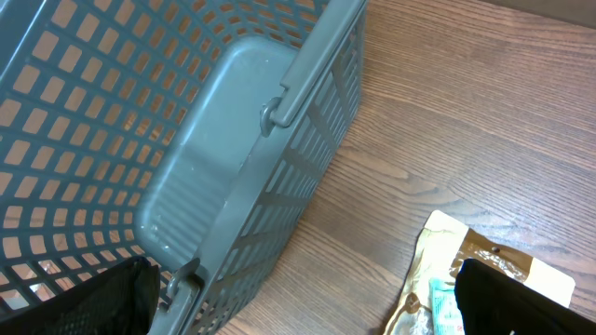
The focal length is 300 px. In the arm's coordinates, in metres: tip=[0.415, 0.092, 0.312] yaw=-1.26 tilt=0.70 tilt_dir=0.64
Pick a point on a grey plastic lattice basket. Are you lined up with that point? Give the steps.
Grey plastic lattice basket: at (233, 140)
Spot straight below the gripper: (361, 241)
Offset right in the picture ≈ -0.182 m
Offset up in the picture ≈ 0.145 m
Picture right, in the arm's axes = (cos(yaw), sin(yaw)) = (cos(-1.26), sin(-1.26)) = (0.306, -0.952)
Picture up, in the arm's axes = (-sin(yaw), cos(yaw)) = (0.952, 0.306)
Move = offset right × picture right + offset up × picture up = -0.182 × (0.306, -0.952) + 0.145 × (0.952, 0.306) = (0.082, 0.218) m
New position = tip + move = (0.415, 0.092) + (0.082, 0.218) = (0.497, 0.310) m
Distance to move = √(0.082² + 0.218²) = 0.233 m
Lined up (within 0.02 m)? 0.233 ≥ 0.02, so no
